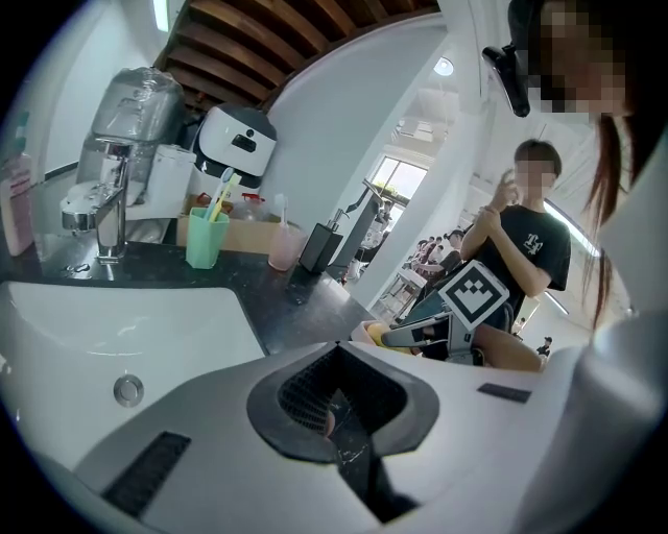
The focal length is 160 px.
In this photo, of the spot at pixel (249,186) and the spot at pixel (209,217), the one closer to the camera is the spot at pixel (209,217).
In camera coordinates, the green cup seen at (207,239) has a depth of 0.209 m.
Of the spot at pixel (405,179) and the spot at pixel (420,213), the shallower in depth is the spot at pixel (420,213).
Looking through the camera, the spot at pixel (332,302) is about 0.362 m away.
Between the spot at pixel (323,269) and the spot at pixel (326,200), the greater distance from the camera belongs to the spot at pixel (326,200).
